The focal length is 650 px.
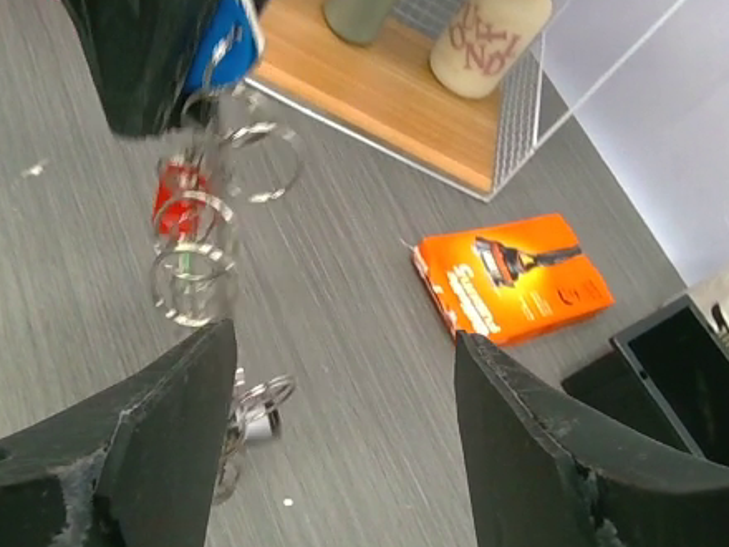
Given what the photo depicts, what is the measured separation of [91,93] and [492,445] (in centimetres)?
47.5

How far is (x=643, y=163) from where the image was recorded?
0.741 meters

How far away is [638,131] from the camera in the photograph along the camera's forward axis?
0.739 m

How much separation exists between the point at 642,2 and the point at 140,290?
615mm

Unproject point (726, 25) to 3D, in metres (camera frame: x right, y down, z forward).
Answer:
(0.363, -0.248, 0.647)

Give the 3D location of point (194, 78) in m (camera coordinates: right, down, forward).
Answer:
(-0.040, -0.045, 0.150)

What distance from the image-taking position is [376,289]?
51.4 cm

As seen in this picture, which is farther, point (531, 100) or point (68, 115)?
point (531, 100)

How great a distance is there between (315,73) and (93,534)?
22.40 inches

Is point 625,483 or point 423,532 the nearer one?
point 625,483

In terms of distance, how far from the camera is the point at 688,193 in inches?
27.73

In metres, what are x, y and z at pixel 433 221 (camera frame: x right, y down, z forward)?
(0.061, -0.047, 0.581)

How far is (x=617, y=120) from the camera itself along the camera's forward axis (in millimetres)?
759

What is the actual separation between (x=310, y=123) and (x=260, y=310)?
0.661ft

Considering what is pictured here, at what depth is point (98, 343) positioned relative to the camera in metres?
0.396

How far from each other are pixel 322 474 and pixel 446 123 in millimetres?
375

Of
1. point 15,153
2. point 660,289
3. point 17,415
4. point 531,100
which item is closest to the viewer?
point 17,415

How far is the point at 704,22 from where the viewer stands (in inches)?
26.15

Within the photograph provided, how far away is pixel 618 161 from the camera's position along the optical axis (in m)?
0.762

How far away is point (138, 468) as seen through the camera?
0.280 feet

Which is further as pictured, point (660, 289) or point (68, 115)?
point (660, 289)

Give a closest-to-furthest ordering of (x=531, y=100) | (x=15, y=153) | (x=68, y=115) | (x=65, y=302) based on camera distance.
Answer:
(x=65, y=302) → (x=15, y=153) → (x=68, y=115) → (x=531, y=100)

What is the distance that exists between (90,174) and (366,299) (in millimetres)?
221
